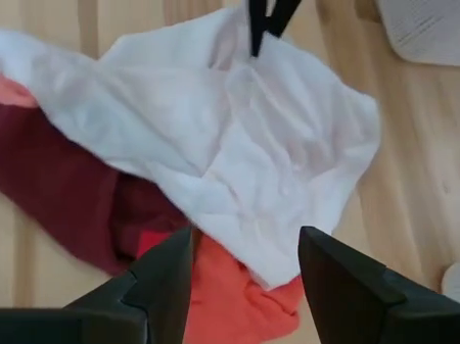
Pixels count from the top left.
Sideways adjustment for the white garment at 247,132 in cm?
right by 1.0 centimetres
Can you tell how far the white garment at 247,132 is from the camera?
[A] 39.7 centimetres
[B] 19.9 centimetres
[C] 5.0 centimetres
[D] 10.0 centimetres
B
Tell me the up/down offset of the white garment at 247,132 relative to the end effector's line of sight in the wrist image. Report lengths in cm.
up by 1.6 centimetres
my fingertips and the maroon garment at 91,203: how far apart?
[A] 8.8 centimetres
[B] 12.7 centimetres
A
